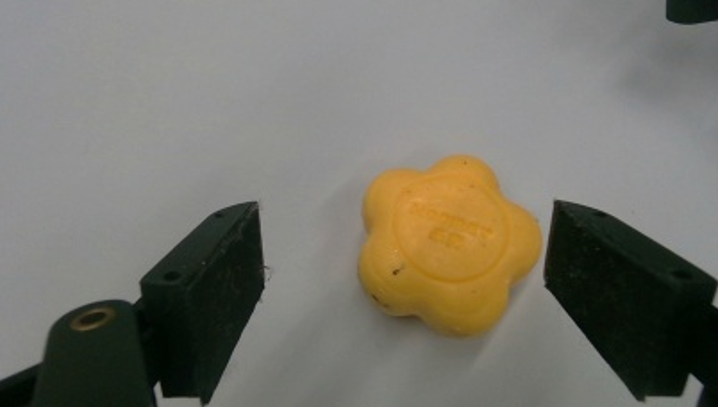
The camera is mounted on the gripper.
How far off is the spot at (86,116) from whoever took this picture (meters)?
Roughly 0.197 meters.
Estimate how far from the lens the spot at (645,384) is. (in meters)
About 0.068 meters.
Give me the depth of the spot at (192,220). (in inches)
Roughly 6.7 inches from the viewpoint.
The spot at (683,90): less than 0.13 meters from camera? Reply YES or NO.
NO.
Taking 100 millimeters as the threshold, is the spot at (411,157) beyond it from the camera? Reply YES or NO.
YES.
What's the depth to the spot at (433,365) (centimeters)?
About 14.1 centimeters.
